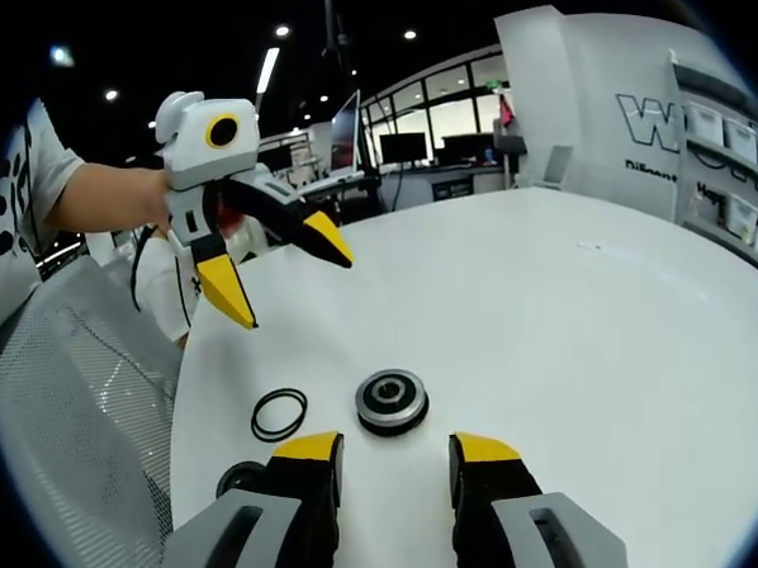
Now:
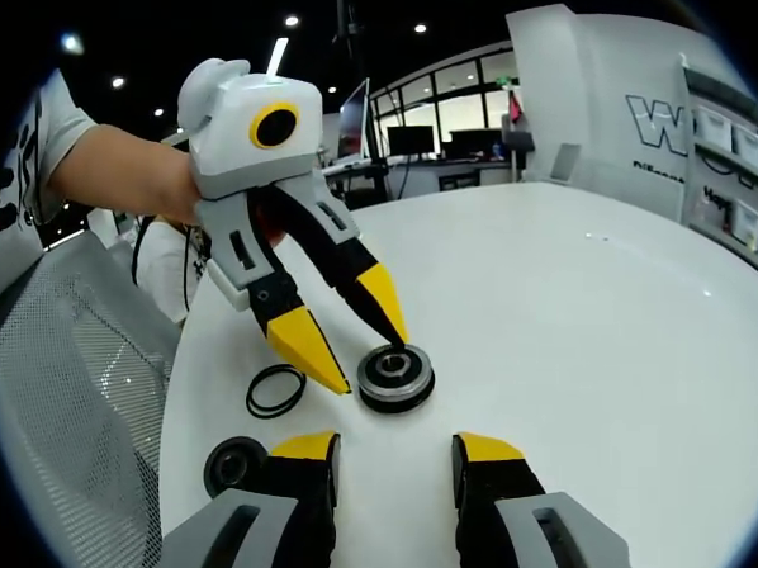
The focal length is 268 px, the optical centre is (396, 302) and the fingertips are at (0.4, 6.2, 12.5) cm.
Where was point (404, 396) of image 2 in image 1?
[400, 421]
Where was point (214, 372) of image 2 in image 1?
[219, 394]
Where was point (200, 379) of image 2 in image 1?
[205, 400]
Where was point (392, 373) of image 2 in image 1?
[388, 399]
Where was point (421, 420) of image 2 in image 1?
[417, 441]
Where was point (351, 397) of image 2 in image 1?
[351, 421]
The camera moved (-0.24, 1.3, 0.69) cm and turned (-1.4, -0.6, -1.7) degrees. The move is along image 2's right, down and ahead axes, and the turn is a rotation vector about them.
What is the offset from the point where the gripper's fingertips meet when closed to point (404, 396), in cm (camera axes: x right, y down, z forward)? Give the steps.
Match in image 1: (400, 421)
Lens distortion: too large to triangulate
Estimated depth: about 13.0 cm
Right of the camera = (x - centre x) * depth / focal length = (404 - 396) * 13.0 / 268 = 0.4 cm
Down from the camera = (y - centre y) * depth / focal length = (396 - 302) * 13.0 / 268 = 4.6 cm
From the fingertips = (right, down, depth) - fingertips = (0.4, 4.6, 13.0) - (0.4, 6.2, 12.5) = (0.0, -1.6, 0.5) cm
Between the fingers? maybe
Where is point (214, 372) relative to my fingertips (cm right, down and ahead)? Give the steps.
Match in image 1: (219, 394)
Lens distortion: too large to triangulate
Estimated depth: about 17.9 cm
Right of the camera: about -14.9 cm
Down from the camera: about 5.7 cm
From the fingertips = (right, down, depth) - fingertips = (-14.9, 5.7, 17.9) - (0.4, 6.2, 12.5) = (-15.3, -0.5, 5.4) cm
Between the fingers? no
